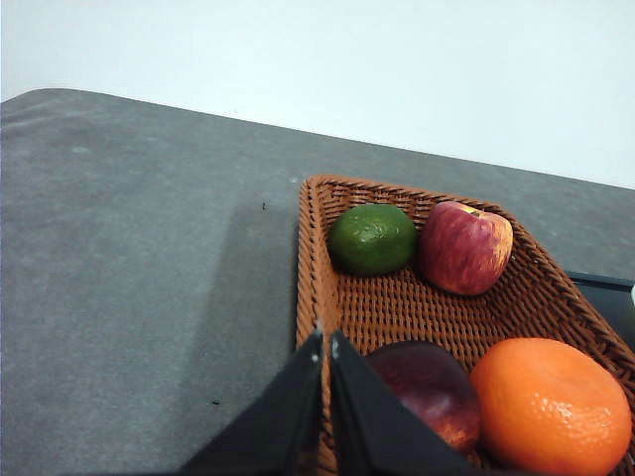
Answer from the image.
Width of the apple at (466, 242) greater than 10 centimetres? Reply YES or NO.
NO.
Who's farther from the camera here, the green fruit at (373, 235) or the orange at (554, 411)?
green fruit
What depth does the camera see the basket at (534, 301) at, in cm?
33.5
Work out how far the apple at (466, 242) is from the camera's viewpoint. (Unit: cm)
33.9
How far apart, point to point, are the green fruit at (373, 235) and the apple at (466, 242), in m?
0.070
